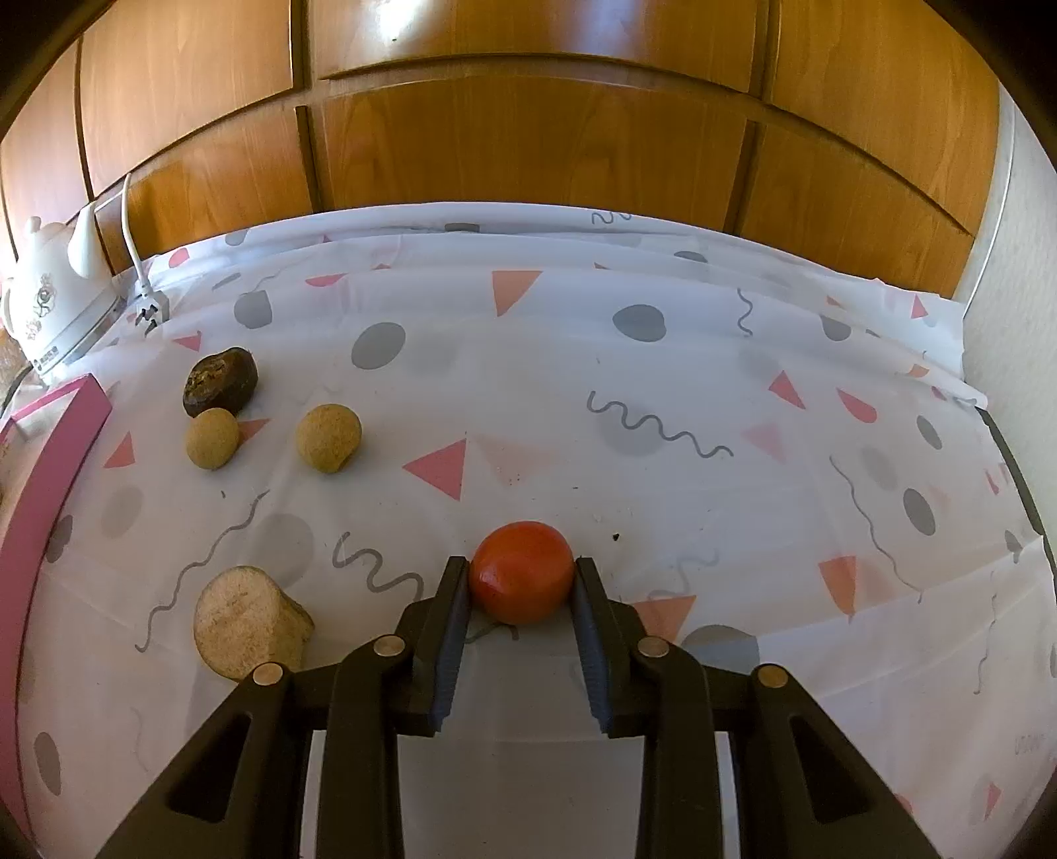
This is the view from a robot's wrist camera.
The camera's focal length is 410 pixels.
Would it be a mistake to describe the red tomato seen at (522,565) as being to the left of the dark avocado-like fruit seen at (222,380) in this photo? yes
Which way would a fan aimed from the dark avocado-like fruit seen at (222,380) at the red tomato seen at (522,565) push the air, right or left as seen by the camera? right
